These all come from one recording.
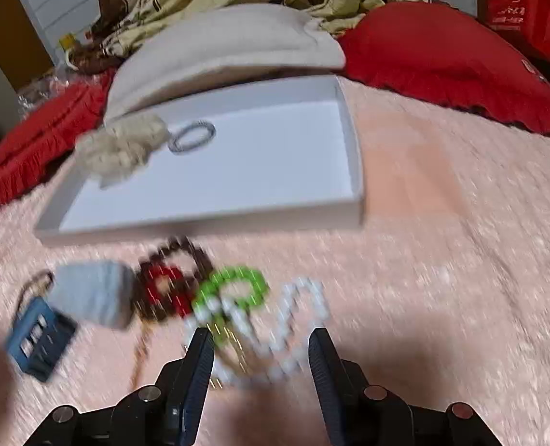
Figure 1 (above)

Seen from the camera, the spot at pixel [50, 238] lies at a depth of 9.8 in.
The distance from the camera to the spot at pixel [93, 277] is 7.1 in.
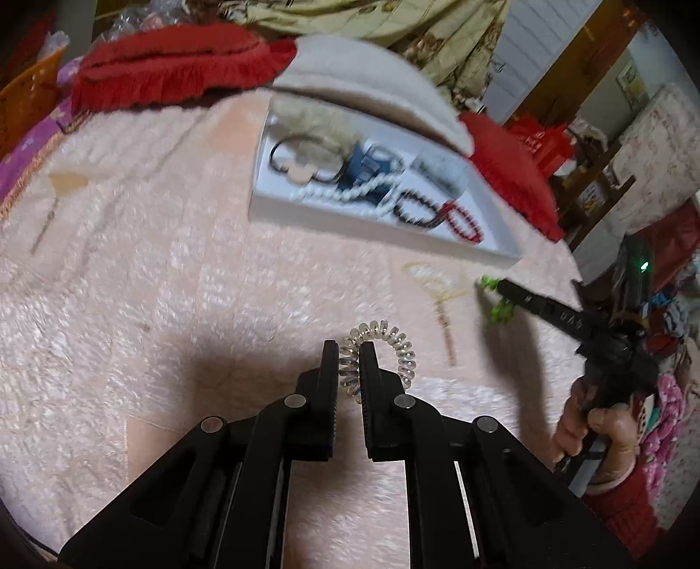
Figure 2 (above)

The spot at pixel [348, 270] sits 8.5 in from the camera.
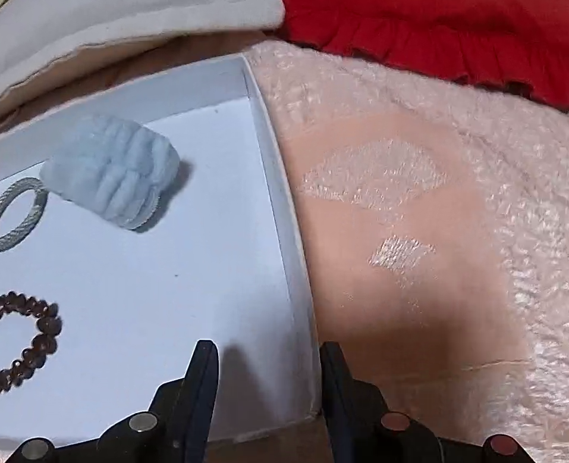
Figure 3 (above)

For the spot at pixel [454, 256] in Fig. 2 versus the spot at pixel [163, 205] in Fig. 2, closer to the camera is the spot at pixel [163, 205] in Fig. 2.
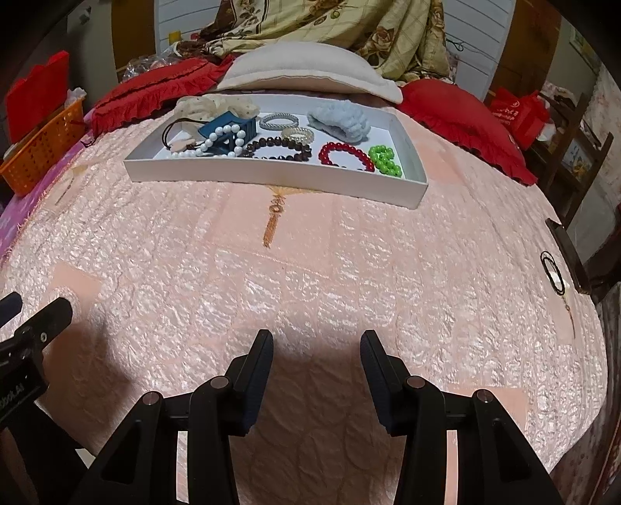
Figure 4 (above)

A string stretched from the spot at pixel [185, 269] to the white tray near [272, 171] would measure 4.6 in.
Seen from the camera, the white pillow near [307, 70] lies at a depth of 13.3 in.
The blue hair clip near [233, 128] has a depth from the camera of 8.7 in.
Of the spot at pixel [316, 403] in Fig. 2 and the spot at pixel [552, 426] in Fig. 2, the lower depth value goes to the spot at pixel [316, 403] in Fig. 2.
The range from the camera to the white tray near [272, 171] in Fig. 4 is 8.1 in.
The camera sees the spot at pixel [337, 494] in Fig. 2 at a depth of 5.0 in.
